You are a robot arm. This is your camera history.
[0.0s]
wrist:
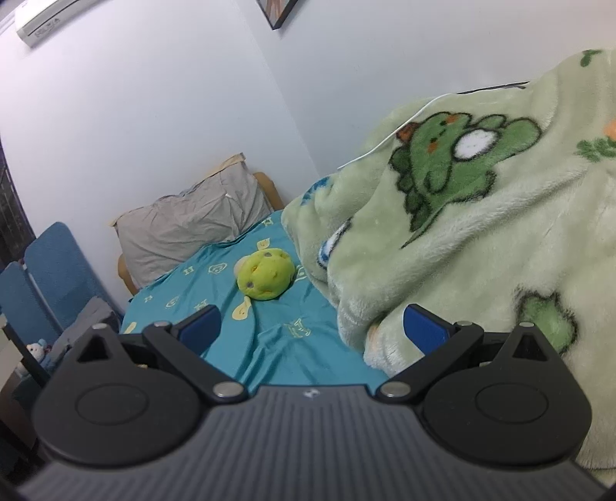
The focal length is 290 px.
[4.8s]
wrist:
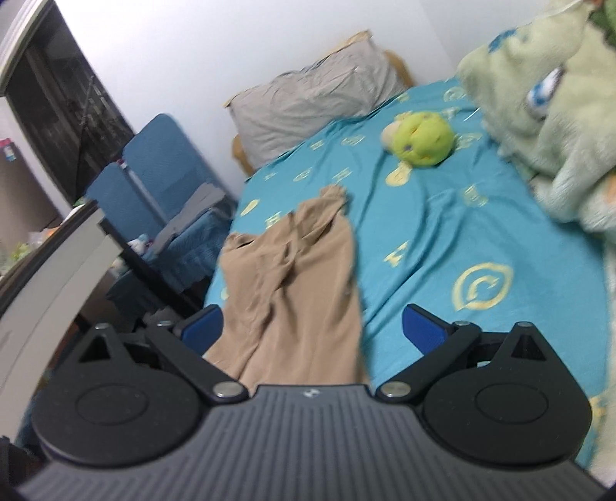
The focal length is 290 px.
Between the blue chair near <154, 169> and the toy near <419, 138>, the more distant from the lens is the blue chair.
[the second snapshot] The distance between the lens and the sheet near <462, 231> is 33.9 centimeters.
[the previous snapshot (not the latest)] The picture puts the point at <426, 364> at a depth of 6.6 centimeters.
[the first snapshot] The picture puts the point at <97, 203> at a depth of 106.9 centimeters.
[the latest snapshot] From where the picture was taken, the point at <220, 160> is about 130.6 centimeters away.
